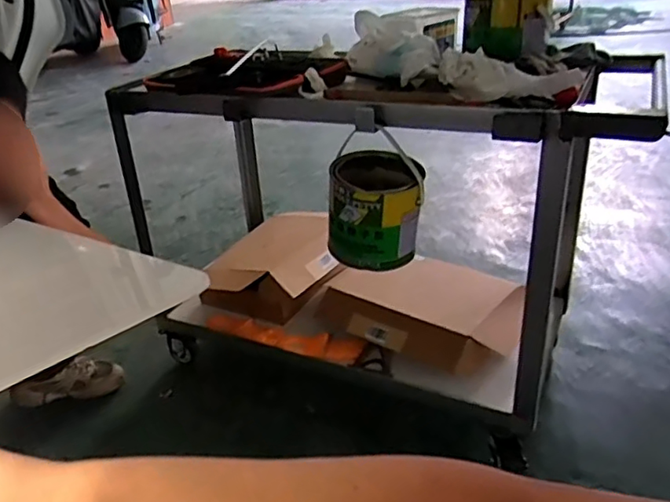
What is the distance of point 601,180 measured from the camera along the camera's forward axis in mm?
2187

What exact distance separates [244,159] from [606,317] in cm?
102.9

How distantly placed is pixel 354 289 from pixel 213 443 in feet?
1.575

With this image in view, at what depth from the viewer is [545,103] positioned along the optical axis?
0.896 meters

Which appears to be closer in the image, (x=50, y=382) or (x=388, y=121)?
(x=388, y=121)

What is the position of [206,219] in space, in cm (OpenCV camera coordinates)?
(-46.8, -11.6, 213.4)

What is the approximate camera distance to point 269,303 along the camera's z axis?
1358mm

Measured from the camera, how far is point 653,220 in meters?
1.952

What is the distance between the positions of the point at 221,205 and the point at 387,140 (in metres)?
1.369

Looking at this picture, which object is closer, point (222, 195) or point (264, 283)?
point (264, 283)

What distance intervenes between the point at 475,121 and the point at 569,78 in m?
0.150

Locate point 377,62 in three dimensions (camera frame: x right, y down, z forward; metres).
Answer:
(0.078, -0.350, 1.098)

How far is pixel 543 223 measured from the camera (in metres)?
0.901

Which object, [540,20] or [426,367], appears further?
[426,367]

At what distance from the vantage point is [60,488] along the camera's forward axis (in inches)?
10.53

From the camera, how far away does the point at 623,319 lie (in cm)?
148.9

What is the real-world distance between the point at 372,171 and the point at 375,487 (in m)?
0.814

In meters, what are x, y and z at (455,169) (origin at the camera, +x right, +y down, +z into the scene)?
(0.483, -0.328, 2.404)

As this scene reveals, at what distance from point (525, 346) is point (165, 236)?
1.424 metres

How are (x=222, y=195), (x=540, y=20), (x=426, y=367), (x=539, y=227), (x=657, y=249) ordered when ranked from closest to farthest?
1. (x=539, y=227)
2. (x=540, y=20)
3. (x=426, y=367)
4. (x=657, y=249)
5. (x=222, y=195)

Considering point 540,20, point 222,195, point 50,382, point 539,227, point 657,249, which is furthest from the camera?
point 222,195

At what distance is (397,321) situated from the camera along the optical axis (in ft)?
4.077

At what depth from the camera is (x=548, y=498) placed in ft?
1.050
